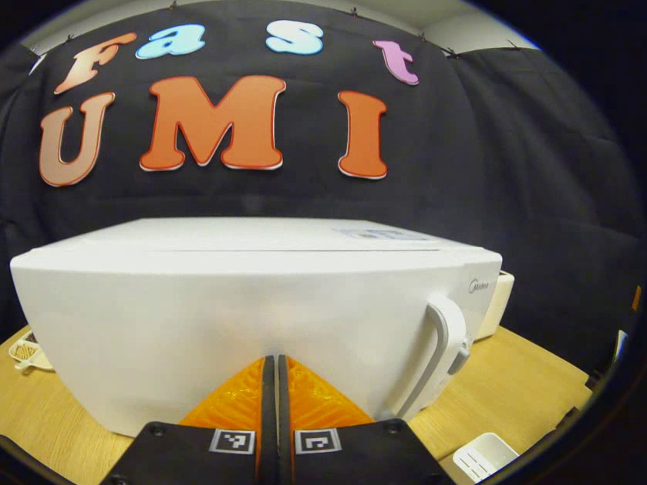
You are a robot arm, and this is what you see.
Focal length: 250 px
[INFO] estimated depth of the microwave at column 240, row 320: 0.123 metres
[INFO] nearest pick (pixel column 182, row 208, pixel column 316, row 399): pixel column 316, row 399
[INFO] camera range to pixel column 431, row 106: 0.710 metres
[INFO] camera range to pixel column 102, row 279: 0.091 metres
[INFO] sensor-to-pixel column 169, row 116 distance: 0.468 metres
